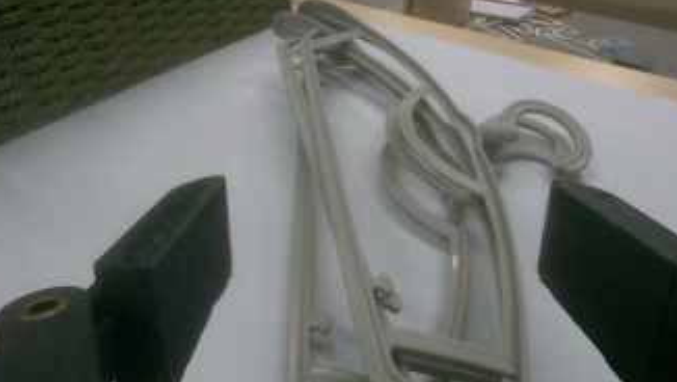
distance the surface at (441,3) to the surface at (615,138) ... 186 cm
the surface at (628,368) distance to camera ... 8 cm
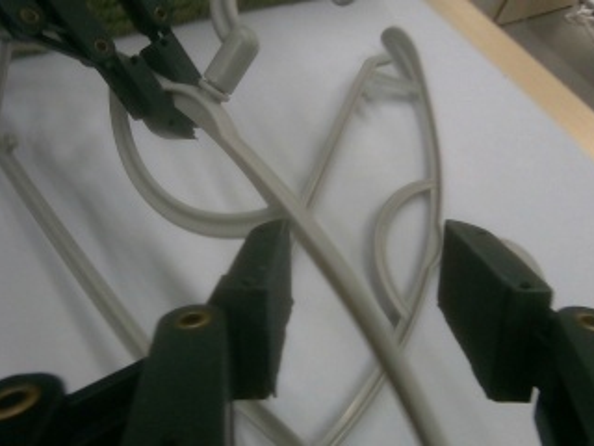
distance the surface at (388,407) to the surface at (99,422) ... 20 cm
the surface at (511,49) distance to camera ... 45 cm
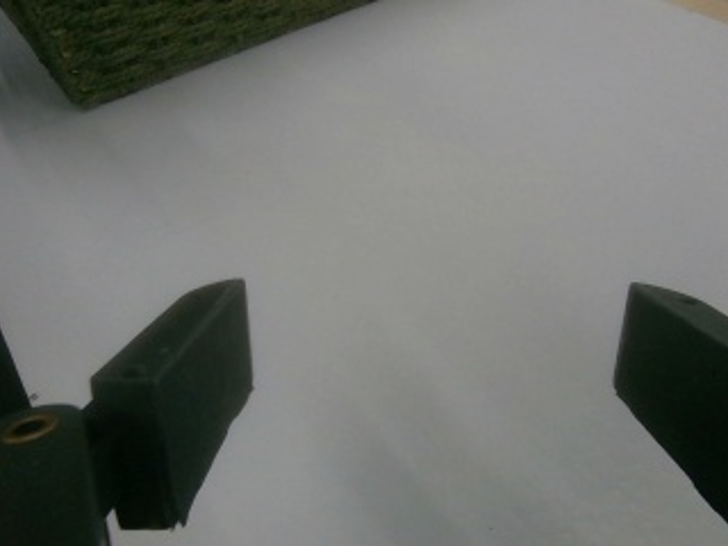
distance the surface at (26,44) to the surface at (519,246) ... 39 cm
the surface at (519,246) distance to camera ... 23 cm
